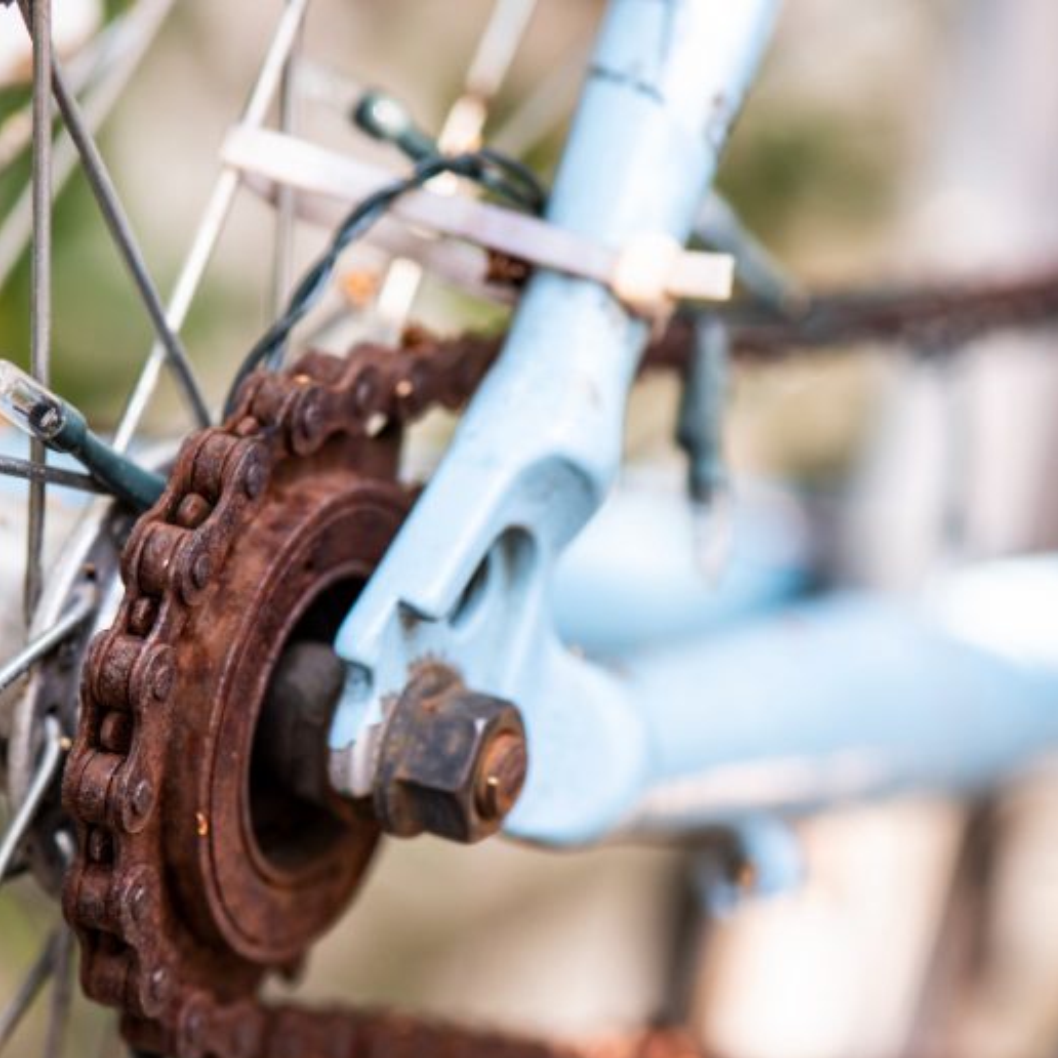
**How much is the width of the axle nut at (450, 759)? [cm] Just the number.**
1.6

